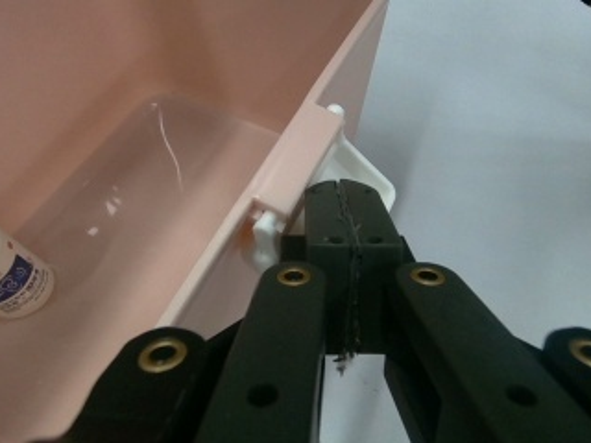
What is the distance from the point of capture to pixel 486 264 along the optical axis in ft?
0.720

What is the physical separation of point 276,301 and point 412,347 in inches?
1.01

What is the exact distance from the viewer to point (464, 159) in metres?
0.257

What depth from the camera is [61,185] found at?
0.236 m

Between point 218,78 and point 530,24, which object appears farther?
point 530,24

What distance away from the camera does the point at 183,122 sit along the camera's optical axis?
26.6 centimetres

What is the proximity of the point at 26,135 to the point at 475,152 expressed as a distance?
0.262 metres

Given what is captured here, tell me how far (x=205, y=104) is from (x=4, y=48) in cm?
11.2

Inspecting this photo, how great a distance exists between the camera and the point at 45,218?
227mm

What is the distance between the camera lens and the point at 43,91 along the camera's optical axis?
0.690 ft

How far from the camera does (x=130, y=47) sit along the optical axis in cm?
24.7

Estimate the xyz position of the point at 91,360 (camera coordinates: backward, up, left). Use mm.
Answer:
(-192, -66, 96)

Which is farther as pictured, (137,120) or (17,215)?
(137,120)

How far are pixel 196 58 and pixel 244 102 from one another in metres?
0.038

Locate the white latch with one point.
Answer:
(355,174)

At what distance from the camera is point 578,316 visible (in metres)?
0.205

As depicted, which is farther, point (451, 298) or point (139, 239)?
point (139, 239)

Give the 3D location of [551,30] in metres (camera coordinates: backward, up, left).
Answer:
(-0.329, 0.163, -0.217)
